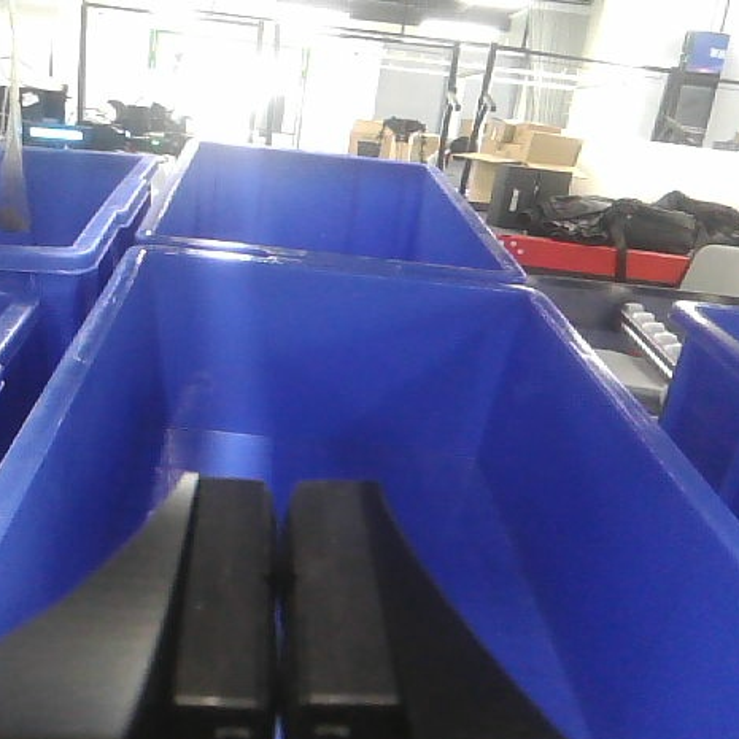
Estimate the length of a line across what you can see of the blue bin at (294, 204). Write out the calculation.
True size ≈ 34.0 cm
Endpoints: (166, 190), (483, 225)
Size in pixels = √((483 − 166)² + (225 − 190)²) = 319 px
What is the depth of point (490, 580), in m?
0.570
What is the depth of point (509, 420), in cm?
65.5
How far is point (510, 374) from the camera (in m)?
0.663
